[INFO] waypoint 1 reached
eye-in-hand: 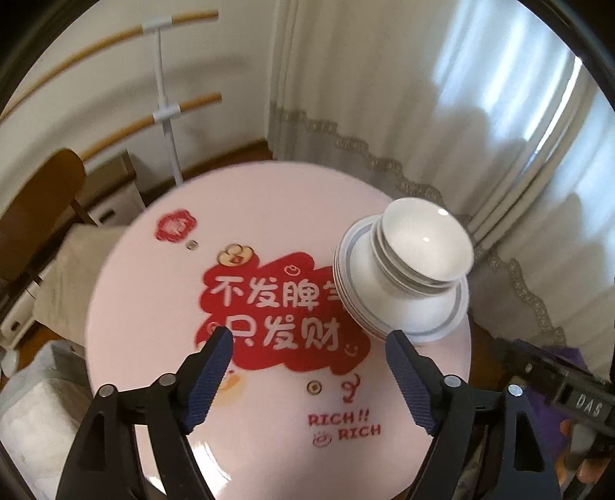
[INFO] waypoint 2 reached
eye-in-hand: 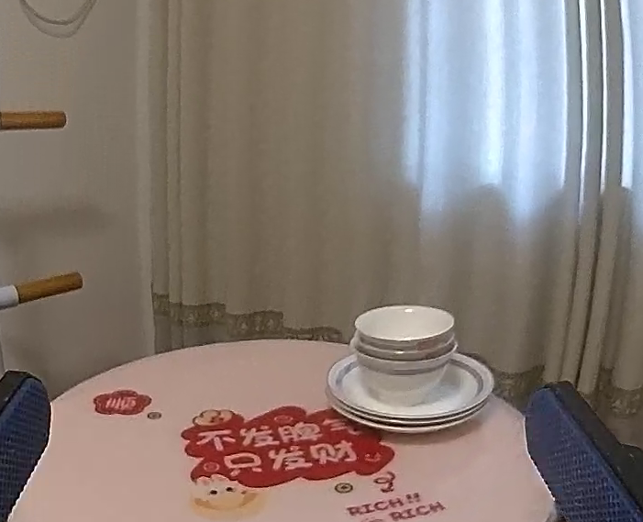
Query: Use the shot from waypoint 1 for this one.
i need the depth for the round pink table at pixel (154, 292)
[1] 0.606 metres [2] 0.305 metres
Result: 2
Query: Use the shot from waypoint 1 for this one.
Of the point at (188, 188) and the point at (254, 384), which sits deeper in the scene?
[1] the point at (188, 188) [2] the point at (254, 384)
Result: 1
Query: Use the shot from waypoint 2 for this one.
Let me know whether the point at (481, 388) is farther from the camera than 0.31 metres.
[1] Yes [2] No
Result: 1
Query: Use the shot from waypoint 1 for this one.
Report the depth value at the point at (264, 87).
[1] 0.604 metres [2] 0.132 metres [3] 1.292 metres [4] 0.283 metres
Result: 3
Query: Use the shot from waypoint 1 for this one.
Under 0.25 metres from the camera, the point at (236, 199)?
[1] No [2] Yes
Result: 1
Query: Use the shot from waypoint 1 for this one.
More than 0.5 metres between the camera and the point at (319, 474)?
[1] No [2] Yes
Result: 1
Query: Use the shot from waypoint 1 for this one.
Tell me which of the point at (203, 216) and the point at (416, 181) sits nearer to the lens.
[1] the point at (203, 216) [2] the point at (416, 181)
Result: 1
